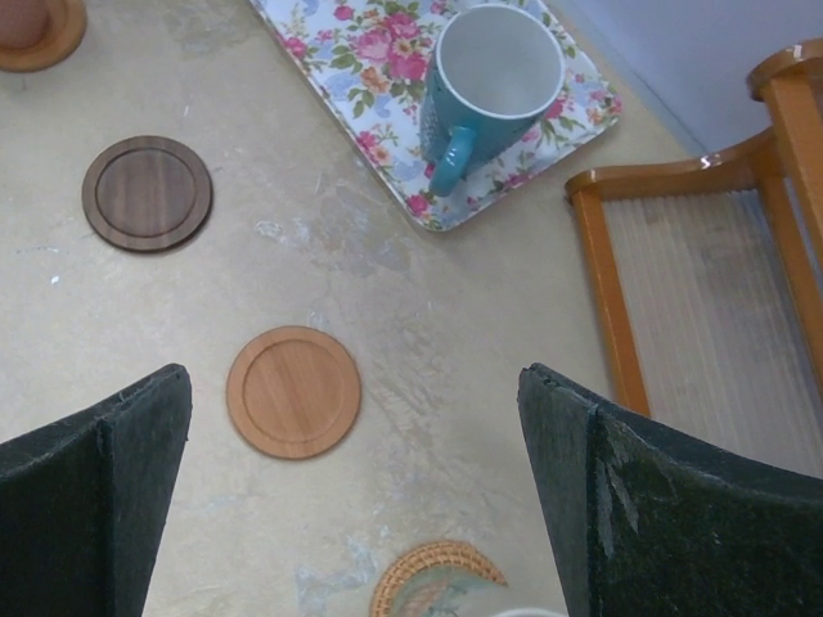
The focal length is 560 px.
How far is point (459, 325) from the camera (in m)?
0.41
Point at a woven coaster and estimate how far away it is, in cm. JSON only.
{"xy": [421, 561], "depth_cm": 36.5}
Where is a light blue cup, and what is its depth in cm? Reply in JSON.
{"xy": [493, 71], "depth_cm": 37.9}
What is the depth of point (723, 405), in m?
0.42
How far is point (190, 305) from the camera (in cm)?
38.7
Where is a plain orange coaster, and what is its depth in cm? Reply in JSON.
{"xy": [293, 391], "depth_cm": 37.7}
